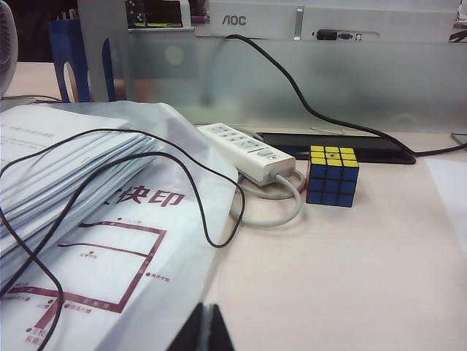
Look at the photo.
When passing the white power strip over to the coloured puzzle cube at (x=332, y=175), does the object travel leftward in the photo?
no
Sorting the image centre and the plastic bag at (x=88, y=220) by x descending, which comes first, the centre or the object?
the centre
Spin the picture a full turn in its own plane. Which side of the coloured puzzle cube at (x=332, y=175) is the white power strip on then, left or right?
left
